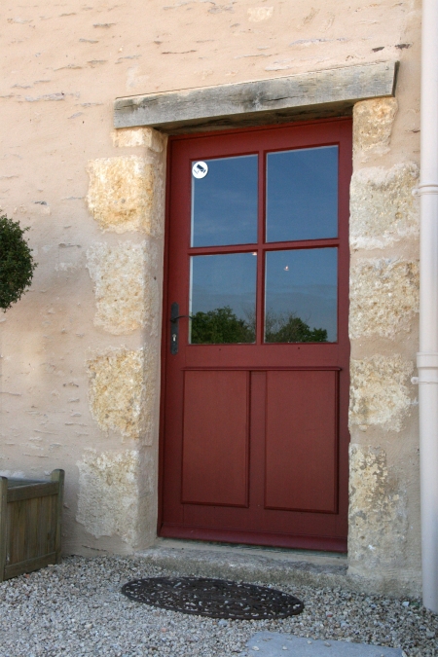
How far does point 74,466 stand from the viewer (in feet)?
12.7

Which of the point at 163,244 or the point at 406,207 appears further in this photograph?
the point at 163,244

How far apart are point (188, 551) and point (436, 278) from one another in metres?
1.86

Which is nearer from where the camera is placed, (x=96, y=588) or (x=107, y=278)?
(x=96, y=588)

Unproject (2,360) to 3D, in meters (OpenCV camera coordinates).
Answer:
(-1.26, 0.19, 4.15)

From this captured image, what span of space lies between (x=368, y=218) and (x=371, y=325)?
20.2 inches

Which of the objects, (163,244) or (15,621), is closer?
(15,621)

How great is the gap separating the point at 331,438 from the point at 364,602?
816 millimetres

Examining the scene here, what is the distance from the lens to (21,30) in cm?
425

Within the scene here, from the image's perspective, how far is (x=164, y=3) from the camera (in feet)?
12.9

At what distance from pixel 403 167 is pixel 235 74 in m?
1.05

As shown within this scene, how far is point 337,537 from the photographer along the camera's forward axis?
3.55 m

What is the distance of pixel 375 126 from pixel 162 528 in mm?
2381

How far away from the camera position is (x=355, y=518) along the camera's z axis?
10.7ft

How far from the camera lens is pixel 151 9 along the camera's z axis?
13.0ft

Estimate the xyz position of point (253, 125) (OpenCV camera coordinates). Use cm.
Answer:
(19, -110, 383)

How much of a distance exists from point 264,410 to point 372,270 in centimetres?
95

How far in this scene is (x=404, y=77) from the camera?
11.1ft

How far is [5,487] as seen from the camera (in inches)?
128

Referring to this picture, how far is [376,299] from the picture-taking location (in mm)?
3334

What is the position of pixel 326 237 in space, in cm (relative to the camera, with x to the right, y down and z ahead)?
(56, -47, 371)
